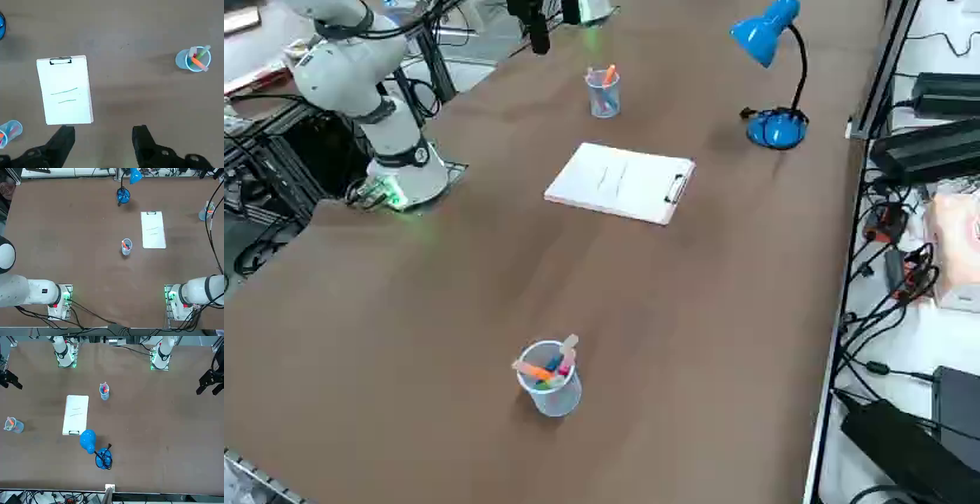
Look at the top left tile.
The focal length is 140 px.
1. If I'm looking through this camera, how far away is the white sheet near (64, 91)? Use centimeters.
about 60.9 cm
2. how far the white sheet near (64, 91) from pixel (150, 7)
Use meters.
about 0.507 m
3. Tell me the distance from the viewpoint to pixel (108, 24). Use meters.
about 0.556 m
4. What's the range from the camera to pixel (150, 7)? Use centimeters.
about 54.1 cm
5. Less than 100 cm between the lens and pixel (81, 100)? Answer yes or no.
yes
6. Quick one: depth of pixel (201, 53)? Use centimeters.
about 47.9 cm
